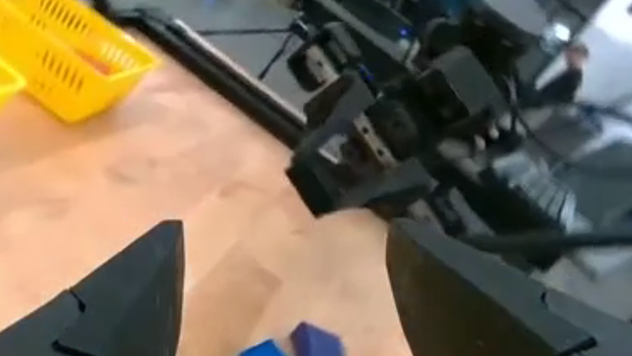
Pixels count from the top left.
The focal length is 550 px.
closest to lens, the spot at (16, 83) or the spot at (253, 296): spot at (16, 83)
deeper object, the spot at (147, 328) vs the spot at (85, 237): spot at (85, 237)
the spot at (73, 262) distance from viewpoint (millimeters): 308
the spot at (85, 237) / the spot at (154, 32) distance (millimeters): 442
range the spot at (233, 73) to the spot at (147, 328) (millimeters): 695
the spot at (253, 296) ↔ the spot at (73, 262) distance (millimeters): 143
